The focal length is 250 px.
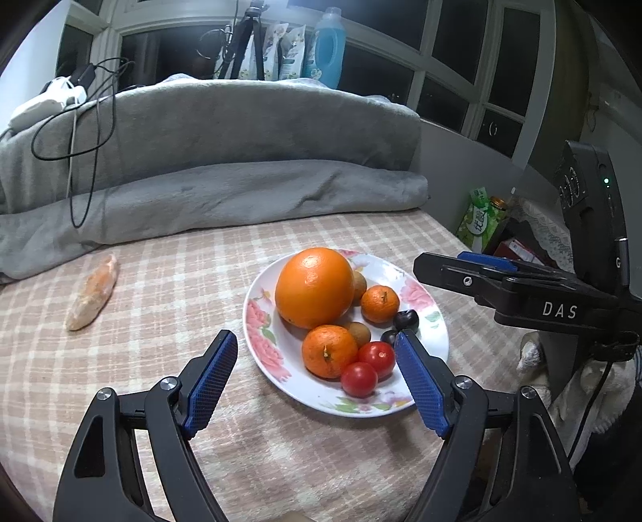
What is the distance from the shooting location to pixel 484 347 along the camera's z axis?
226mm

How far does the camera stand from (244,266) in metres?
0.272

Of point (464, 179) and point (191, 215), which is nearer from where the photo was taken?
point (191, 215)

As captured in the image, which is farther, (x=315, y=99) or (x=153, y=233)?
(x=315, y=99)

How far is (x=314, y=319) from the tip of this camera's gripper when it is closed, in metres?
0.052

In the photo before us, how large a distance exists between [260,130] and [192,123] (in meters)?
0.098

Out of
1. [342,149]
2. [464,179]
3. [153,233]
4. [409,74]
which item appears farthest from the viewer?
[409,74]

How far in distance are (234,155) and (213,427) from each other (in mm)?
330

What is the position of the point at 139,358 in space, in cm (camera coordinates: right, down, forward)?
(-15.0, 7.8, 16.1)

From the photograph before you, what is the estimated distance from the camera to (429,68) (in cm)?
100.4

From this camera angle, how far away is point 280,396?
166 mm

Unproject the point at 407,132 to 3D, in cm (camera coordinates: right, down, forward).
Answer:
(17.5, -26.0, 40.3)

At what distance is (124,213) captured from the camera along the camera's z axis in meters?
0.239

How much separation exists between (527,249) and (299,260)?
791 mm

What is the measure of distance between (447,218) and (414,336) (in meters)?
0.688

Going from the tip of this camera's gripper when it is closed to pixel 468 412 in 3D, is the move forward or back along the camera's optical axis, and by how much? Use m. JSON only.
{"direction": "back", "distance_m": 0.074}

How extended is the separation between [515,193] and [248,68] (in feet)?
3.532

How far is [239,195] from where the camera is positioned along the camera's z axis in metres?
0.318

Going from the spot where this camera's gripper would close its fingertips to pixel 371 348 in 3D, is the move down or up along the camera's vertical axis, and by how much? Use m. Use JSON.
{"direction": "down", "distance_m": 0.025}

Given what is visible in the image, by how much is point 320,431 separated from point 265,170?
324mm

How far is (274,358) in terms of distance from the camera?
0.165 m

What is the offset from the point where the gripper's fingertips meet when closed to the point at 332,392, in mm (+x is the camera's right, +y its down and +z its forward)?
(11, 50, 23)

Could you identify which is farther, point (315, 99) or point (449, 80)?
point (449, 80)

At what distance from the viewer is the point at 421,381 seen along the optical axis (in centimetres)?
8.1

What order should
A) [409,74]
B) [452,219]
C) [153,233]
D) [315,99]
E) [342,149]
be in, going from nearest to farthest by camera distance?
[153,233] → [315,99] → [342,149] → [452,219] → [409,74]

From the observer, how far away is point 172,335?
0.615ft

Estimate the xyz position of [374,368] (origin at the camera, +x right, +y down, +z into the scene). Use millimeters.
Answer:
(39, 69, 155)
